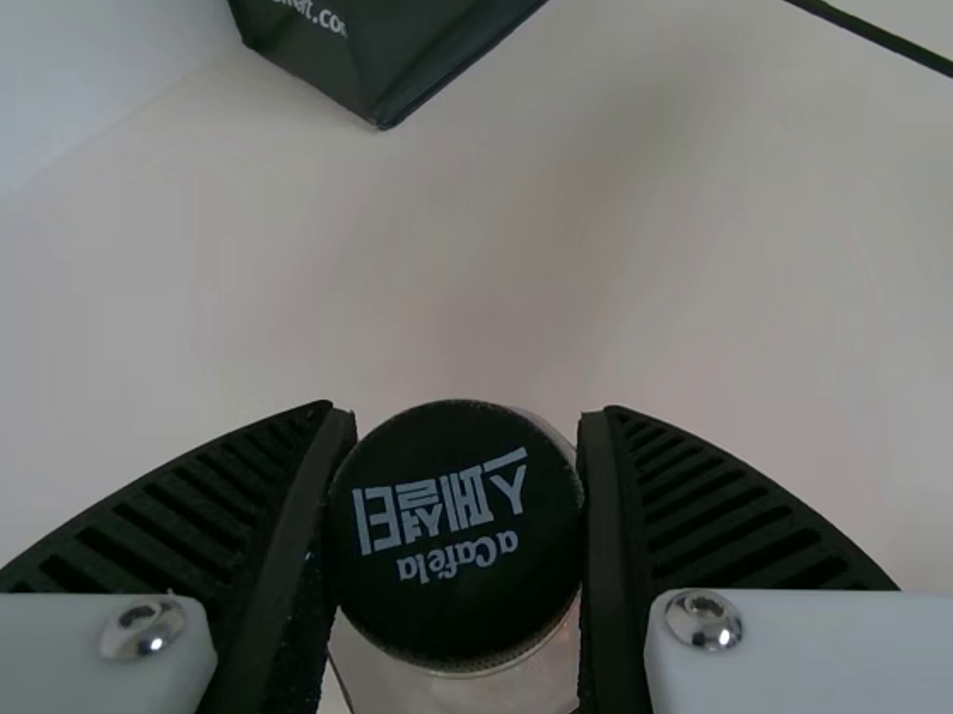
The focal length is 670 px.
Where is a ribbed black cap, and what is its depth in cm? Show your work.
Position in the image: (455, 506)
Edge pixels: (453, 400), (453, 668)
Size in the image = 668 - 400 = 268 px
Physical size ≈ 4.0 cm
Distance = focal length · physical size / size in the image = 670 · 4.0 / 268 = 10.0 cm
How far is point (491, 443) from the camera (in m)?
0.104
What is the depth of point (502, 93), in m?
0.435
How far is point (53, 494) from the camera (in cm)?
31.2
